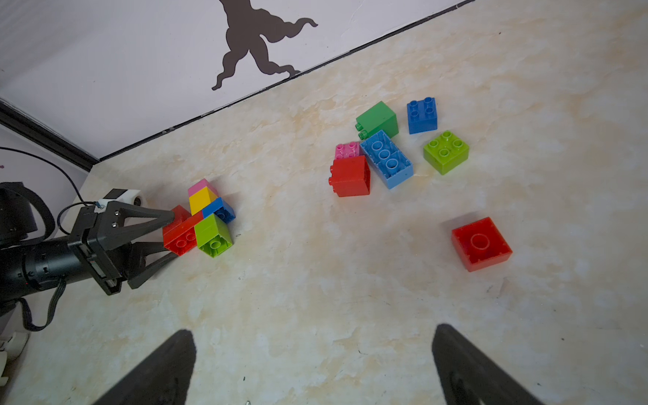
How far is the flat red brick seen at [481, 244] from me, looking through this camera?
21.5 cm

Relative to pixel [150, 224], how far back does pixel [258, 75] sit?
19.9 cm

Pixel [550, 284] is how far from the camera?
20.4 cm

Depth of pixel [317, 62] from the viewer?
49.7 cm

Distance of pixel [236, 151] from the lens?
43.8 cm

